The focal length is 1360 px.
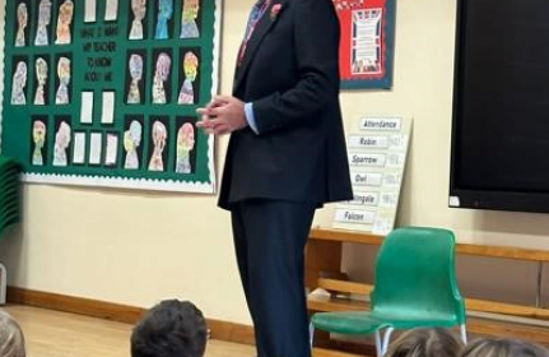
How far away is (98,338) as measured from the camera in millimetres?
7432

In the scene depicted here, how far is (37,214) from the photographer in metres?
9.05

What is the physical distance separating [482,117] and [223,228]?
1.99m

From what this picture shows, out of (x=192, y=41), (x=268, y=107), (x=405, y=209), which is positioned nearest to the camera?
(x=268, y=107)

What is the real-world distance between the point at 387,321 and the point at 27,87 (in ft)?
15.1

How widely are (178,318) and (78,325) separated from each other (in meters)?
4.96

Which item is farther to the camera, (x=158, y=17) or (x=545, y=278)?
(x=158, y=17)

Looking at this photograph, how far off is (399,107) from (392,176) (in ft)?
1.17

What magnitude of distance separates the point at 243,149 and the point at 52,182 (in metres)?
4.61

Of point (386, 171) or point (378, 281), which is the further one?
point (386, 171)

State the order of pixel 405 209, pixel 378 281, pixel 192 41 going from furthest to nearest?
pixel 192 41, pixel 405 209, pixel 378 281

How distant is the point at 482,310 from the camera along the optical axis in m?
6.13

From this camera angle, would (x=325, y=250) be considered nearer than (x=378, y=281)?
No

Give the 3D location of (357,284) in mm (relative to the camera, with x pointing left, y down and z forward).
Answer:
(-405, 522, 6707)

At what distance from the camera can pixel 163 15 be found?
8.12 metres

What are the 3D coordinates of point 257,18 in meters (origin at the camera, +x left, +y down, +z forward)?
(0.06, -0.54, 4.65)

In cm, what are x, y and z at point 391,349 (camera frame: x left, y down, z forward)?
(-23, 33, 267)

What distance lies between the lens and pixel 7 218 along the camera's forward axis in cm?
906

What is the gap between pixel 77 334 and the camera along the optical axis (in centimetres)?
755

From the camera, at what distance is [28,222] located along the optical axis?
9118 millimetres

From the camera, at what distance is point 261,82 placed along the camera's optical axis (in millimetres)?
4573

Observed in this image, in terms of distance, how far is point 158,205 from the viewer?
821 centimetres

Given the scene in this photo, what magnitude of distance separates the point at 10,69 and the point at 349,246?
3.25m
